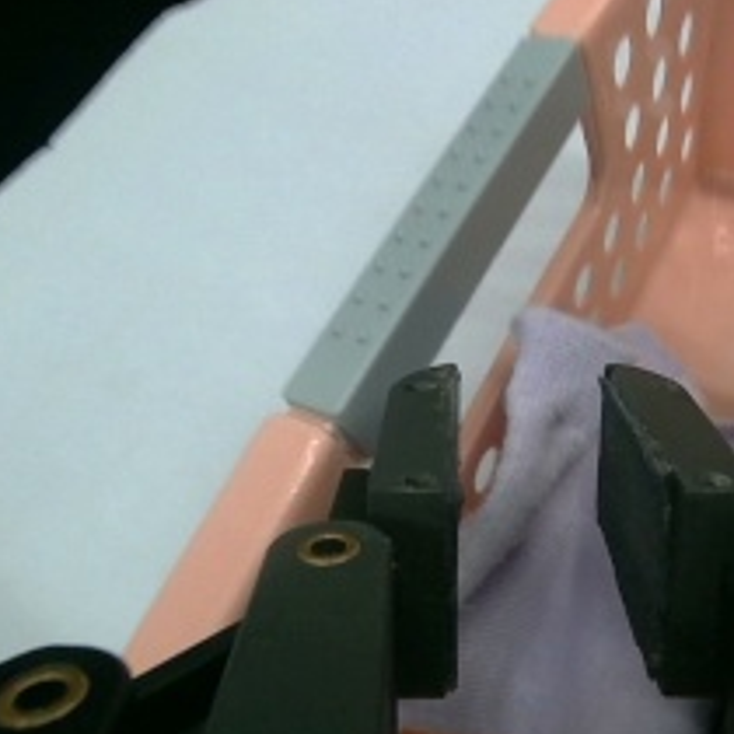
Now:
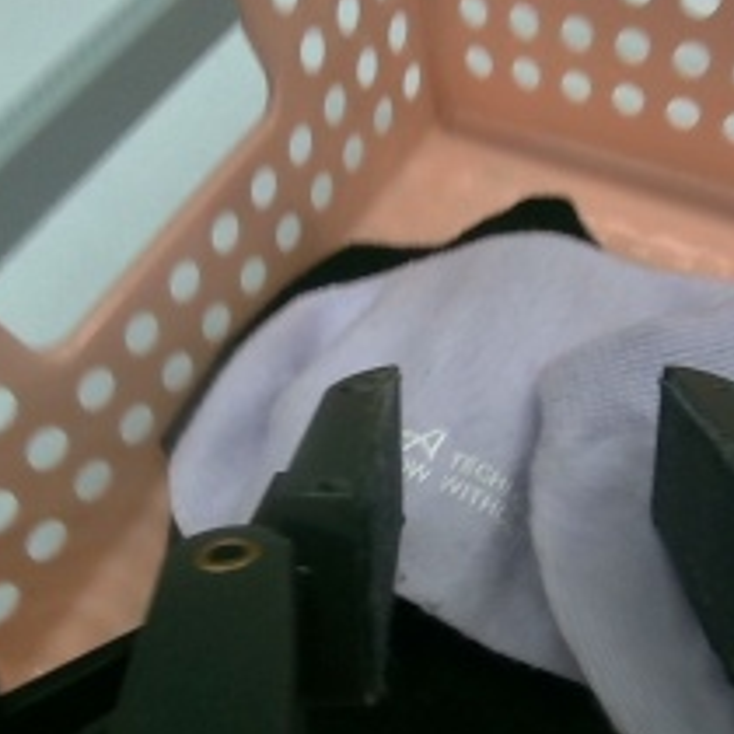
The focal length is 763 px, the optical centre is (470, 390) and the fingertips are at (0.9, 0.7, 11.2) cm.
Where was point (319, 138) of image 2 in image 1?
[623, 222]
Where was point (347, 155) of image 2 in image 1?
[638, 235]
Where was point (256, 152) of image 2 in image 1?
[583, 249]
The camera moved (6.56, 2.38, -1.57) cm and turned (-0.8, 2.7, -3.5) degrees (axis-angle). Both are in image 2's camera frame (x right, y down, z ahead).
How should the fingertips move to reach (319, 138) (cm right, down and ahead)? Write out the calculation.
Match in image 1: (623, 222)
Lens distortion: small
With the camera's turn undone = (623, 222) rotated by (0.8, -2.7, 3.5) degrees = (597, 221)
Disparity in x = 597 - 319 = 278 px
Pixels from centre = 597 - 470 = 127 px
Depth = (focal length * move right - pixels from centre * move ahead) / disparity = (763 * 6.56 - 127 * (-1.57)) / 278 = (5005.28 - (-199.39)) / 278 = 5204.67 / 278 = 18.7 cm
Right of the camera = (x - centre x) * depth / focal length = (319 - 470) * 18.7 / 763 = -3.7 cm
Down from the camera = (y - centre y) * depth / focal length = (138 - 390) * 18.7 / 763 = -6.2 cm
From the fingertips = (right, down, depth) - fingertips = (-3.7, -6.2, 18.7) - (0.9, 0.7, 11.2) = (-4.6, -6.9, 7.5) cm
Between the fingers? no
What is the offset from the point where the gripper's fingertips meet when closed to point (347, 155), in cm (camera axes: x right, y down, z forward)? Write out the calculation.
Match in image 1: (638, 235)
Lens distortion: small
With the camera's turn undone = (638, 235) rotated by (0.8, -2.7, 3.5) degrees = (610, 235)
Disparity in x = 610 - 347 = 263 px
Pixels from centre = 610 - 470 = 140 px
Depth = (focal length * move right - pixels from centre * move ahead) / disparity = (763 * 6.56 - 140 * (-1.57)) / 263 = (5005.28 - (-219.8)) / 263 = 5225.08 / 263 = 19.9 cm
Right of the camera = (x - centre x) * depth / focal length = (347 - 470) * 19.9 / 763 = -3.2 cm
Down from the camera = (y - centre y) * depth / focal length = (155 - 390) * 19.9 / 763 = -6.1 cm
From the fingertips = (right, down, depth) - fingertips = (-3.2, -6.1, 19.9) - (0.9, 0.7, 11.2) = (-4.1, -6.8, 8.7) cm
Between the fingers? no
